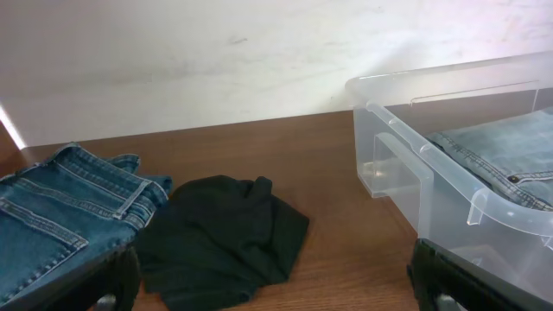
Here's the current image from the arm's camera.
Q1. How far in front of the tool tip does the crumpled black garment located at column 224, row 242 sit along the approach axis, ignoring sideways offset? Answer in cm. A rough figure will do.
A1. 15 cm

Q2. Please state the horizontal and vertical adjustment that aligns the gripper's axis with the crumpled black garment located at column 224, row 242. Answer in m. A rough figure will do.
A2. 0.05 m left / 0.14 m down

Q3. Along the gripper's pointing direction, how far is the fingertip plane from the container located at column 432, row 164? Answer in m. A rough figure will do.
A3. 0.11 m

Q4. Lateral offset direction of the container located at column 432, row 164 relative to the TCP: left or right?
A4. right

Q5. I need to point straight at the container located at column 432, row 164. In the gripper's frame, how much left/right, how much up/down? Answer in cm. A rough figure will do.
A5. 11 cm right / 2 cm down

